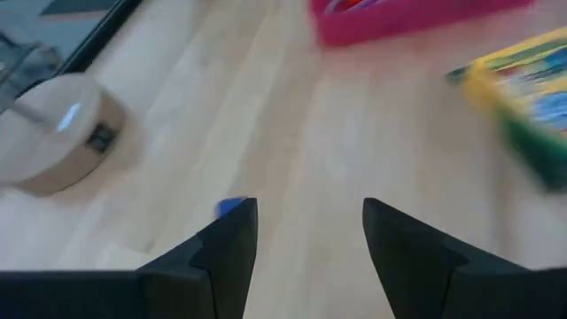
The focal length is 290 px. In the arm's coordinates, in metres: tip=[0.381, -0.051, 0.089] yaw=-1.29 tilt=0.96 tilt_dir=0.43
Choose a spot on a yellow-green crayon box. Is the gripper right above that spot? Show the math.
Yellow-green crayon box: at (515, 80)
Spot straight below the gripper: (332, 270)
Offset right in the picture ≈ 0.135 m
Offset up in the picture ≈ 0.105 m
Picture right, in the arm's axes = (cos(yaw), sin(yaw)) = (cos(-1.29), sin(-1.29)) = (0.277, -0.961)
Picture up, in the arm's axes = (-sin(yaw), cos(yaw)) = (0.961, 0.277)
Move = offset right · picture right + offset up · picture up = 0.135 · (0.277, -0.961) + 0.105 · (0.961, 0.277) = (0.138, -0.101) m
New position = tip + move = (0.381, -0.051) + (0.138, -0.101) = (0.519, -0.152) m
Length of the move = √(0.138² + (-0.101)²) = 0.171 m
Lined up (within 0.02 m)? 0.171 ≥ 0.02, so no
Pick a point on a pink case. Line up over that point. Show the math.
Pink case: at (394, 17)
Spot straight below the gripper: (332, 270)
Offset right in the picture ≈ 0.080 m
Offset up in the picture ≈ 0.208 m
Picture right, in the arm's axes = (cos(yaw), sin(yaw)) = (cos(-1.29), sin(-1.29)) = (0.277, -0.961)
Picture up, in the arm's axes = (-sin(yaw), cos(yaw)) = (0.961, 0.277)
Move = offset right · picture right + offset up · picture up = 0.080 · (0.277, -0.961) + 0.208 · (0.961, 0.277) = (0.222, -0.019) m
New position = tip + move = (0.381, -0.051) + (0.222, -0.019) = (0.603, -0.070) m
Length of the move = √(0.222² + (-0.019)²) = 0.223 m
Lined up before the move (within 0.02 m)? 0.223 ≥ 0.02, so no
